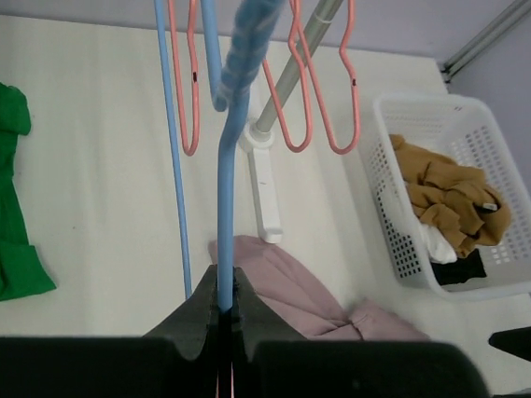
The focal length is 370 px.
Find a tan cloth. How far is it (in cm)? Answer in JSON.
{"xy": [451, 196], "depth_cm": 54.7}
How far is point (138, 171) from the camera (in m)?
0.539
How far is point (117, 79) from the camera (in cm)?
58.0
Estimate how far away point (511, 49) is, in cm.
75.2
